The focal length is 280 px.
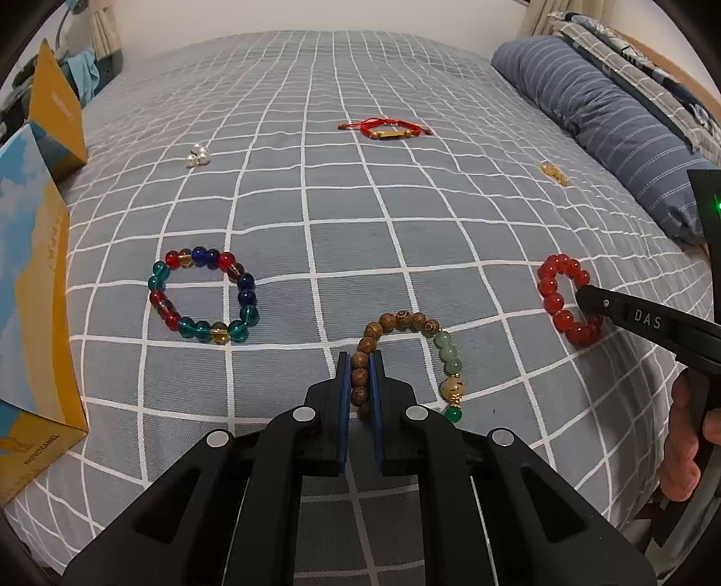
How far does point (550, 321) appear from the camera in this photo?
147 millimetres

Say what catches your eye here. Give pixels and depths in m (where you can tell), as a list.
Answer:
- red cord bracelet (388, 131)
- multicoloured glass bead bracelet (203, 293)
- grey checked bedspread (343, 235): 0.159 m
- striped pillow (600, 113)
- red bead bracelet (552, 289)

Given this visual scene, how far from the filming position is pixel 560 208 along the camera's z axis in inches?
8.93

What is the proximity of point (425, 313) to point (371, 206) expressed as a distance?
0.079m

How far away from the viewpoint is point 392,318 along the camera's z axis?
0.438 ft

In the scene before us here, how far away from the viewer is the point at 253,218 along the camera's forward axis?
16.1cm

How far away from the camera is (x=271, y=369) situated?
0.392 feet

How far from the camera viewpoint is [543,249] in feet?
0.592

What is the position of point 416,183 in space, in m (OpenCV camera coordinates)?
(0.044, -0.086, 0.197)

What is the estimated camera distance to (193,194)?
17.0 centimetres

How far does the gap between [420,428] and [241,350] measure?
92 mm

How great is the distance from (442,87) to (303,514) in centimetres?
70.6

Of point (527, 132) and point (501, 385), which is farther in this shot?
point (527, 132)

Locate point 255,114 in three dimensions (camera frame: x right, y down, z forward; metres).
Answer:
(-0.125, -0.221, 0.267)

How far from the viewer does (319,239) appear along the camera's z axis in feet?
0.511

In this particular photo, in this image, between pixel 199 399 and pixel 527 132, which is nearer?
pixel 199 399

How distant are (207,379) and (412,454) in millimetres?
97

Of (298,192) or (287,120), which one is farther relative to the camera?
(287,120)
